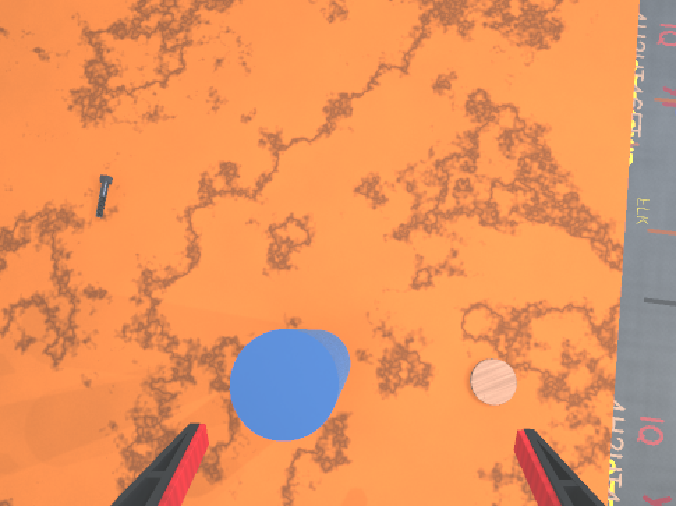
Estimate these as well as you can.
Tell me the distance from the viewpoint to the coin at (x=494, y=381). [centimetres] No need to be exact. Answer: 16 cm.
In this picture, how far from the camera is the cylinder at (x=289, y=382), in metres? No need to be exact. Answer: 0.11 m or so.
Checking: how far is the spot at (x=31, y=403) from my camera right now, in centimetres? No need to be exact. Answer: About 18 cm.
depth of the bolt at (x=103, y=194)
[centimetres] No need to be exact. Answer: The camera is 19 cm from the bolt at (x=103, y=194).
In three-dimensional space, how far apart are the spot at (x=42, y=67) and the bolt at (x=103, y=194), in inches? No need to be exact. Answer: 3 in
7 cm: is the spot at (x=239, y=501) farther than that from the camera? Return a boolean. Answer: True
